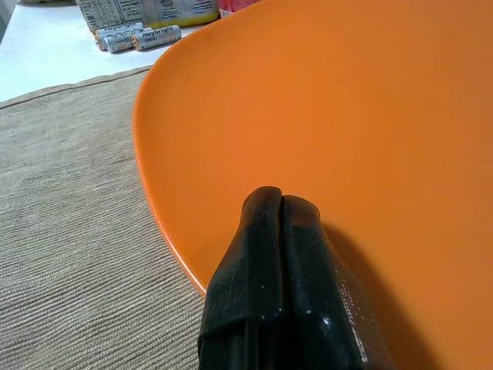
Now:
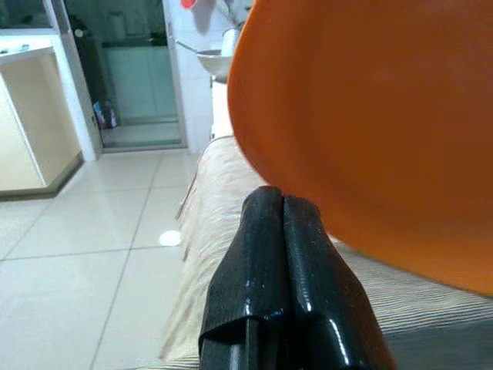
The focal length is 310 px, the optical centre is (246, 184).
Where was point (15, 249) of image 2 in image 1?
out of view
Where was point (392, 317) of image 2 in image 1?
out of view
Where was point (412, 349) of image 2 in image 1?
out of view
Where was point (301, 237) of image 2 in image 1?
on the gripper
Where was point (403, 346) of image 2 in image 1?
out of view
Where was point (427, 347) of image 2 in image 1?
out of view
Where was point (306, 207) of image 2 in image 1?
on the gripper
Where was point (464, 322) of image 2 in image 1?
out of view
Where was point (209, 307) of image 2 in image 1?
on the gripper
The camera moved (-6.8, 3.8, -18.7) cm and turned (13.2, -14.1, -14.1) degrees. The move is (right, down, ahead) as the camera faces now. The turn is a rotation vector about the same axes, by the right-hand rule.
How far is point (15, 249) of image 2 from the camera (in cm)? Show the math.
Match in image 1: out of view, so can't triangulate
Depth ≈ 120.7 cm
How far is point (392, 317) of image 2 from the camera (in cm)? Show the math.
Match in image 1: out of view, so can't triangulate
Depth ≈ 16.9 cm
